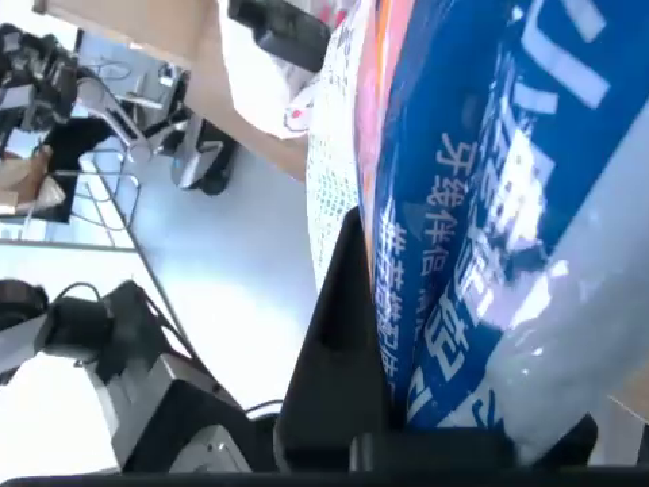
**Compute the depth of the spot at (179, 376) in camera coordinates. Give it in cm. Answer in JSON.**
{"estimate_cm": 51}

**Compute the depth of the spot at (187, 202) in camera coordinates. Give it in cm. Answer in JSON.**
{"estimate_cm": 258}

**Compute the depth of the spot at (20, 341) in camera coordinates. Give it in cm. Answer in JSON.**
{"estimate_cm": 58}

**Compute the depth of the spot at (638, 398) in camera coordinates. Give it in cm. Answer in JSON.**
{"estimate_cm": 29}

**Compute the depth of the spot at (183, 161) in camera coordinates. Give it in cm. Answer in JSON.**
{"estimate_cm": 213}

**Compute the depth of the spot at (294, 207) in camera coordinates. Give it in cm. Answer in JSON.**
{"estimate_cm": 180}

